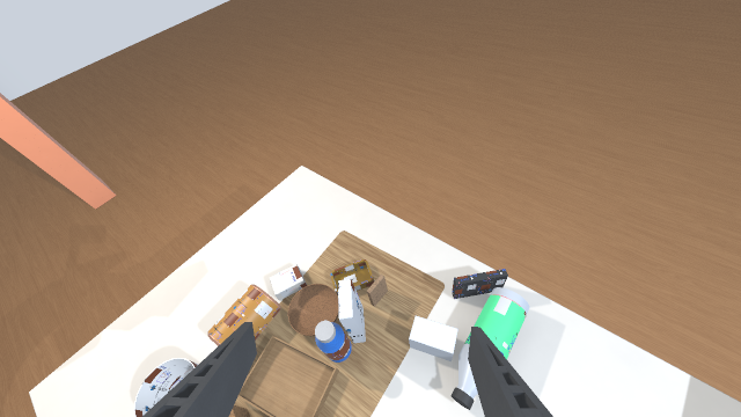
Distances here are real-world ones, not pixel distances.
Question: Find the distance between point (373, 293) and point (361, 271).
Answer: 9 centimetres

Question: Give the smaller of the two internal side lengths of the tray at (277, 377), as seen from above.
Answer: 10 centimetres

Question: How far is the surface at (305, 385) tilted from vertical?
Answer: 90°

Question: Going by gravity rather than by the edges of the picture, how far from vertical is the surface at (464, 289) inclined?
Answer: 1°

